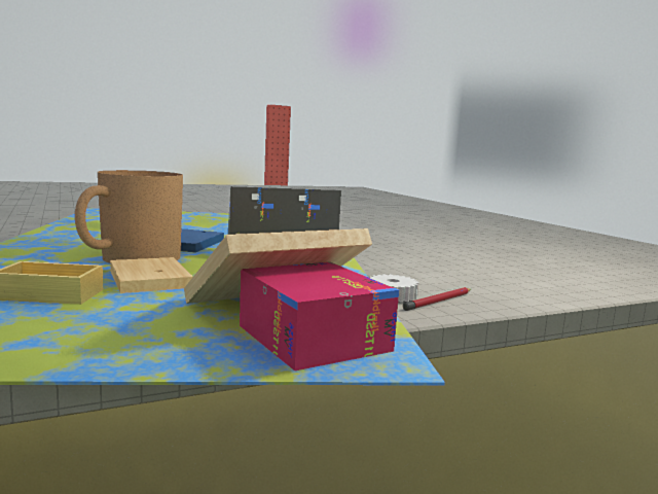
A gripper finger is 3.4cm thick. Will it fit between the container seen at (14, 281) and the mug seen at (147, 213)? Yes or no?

yes

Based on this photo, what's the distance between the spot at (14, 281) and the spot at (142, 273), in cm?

10.1cm

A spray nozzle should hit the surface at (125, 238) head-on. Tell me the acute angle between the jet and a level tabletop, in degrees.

2°

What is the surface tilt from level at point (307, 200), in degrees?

90°

